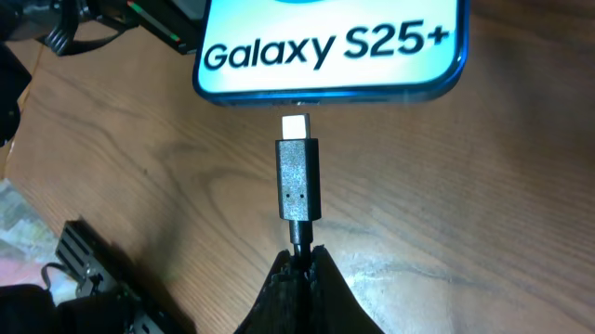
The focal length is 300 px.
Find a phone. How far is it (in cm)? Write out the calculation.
Pixel: (290, 51)
Edge pixels: (197, 52), (467, 52)
Size in the image = 467 - 197 = 270 px
Actual size: about 7.2 cm
Depth = focal length * actual size / size in the image = 300 * 7.2 / 270 = 8.0 cm
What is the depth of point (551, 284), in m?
0.196
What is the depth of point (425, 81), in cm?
6.7
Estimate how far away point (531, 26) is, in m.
0.219
